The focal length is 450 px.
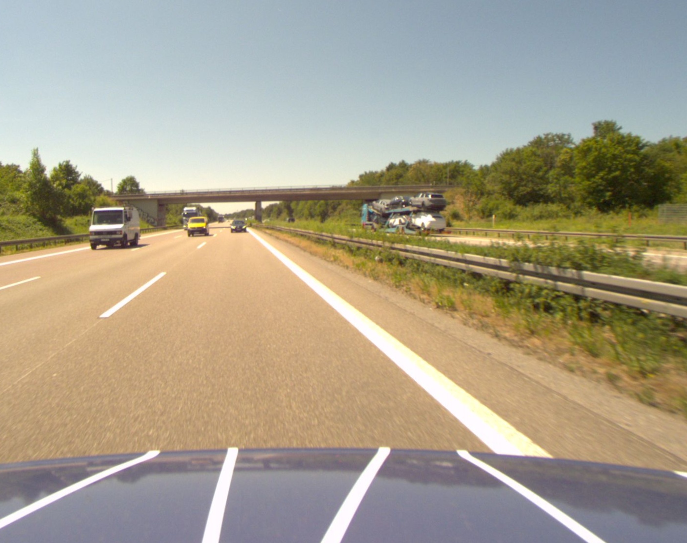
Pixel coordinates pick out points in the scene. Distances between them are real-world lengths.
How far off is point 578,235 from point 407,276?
86.7 feet

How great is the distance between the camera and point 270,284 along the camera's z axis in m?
11.0

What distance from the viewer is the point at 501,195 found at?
74916mm

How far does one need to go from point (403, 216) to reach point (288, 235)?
18.6 meters

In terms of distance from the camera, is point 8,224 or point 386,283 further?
point 8,224

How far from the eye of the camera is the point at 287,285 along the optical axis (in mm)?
10858

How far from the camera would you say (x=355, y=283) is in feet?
37.7

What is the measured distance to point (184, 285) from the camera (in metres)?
10.7

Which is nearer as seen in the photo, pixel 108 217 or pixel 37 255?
pixel 37 255

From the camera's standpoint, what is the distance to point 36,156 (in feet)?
114

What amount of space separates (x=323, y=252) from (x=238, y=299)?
1000cm

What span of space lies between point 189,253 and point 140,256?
244 centimetres

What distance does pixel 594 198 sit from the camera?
70143 mm

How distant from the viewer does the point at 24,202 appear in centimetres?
3500

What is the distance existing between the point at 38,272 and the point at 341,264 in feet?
34.3

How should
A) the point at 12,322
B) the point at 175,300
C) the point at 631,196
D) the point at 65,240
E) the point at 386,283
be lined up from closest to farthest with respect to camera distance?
the point at 12,322, the point at 175,300, the point at 386,283, the point at 65,240, the point at 631,196

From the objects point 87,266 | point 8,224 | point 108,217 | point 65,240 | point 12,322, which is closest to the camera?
point 12,322

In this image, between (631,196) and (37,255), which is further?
(631,196)

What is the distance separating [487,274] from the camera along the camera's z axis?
27.4 ft

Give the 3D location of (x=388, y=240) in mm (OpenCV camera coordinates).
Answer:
(1157, -976, 14072)

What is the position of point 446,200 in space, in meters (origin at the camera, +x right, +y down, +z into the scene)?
(8.08, -6.17, 40.65)

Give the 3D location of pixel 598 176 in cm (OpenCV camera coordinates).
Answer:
(3210, -1309, 6839)

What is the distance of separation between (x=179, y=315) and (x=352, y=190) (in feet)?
249
